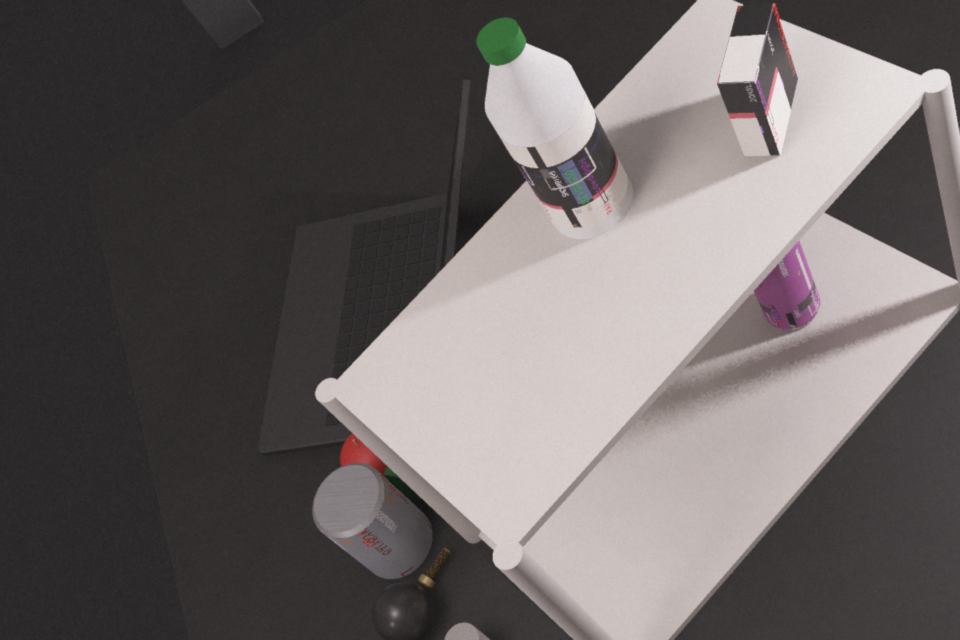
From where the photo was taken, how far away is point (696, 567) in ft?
3.52

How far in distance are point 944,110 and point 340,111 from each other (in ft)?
2.85

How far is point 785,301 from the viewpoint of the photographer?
1116mm

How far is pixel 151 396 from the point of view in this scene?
57.66 inches

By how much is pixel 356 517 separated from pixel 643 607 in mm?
263

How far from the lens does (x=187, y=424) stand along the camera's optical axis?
1417 millimetres

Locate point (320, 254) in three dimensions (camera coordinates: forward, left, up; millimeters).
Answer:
(1457, 185, 76)

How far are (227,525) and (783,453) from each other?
582 millimetres

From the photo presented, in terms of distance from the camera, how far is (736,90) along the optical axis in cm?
86.7

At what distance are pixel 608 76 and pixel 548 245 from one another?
0.53 metres

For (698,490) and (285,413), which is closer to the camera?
(698,490)

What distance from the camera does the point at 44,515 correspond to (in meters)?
2.64

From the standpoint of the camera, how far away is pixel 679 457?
1.14m

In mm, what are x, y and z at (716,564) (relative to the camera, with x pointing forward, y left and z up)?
(1068, -201, -208)

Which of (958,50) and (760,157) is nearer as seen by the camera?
(760,157)

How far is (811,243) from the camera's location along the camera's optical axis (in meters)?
1.20

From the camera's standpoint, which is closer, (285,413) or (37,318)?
(285,413)
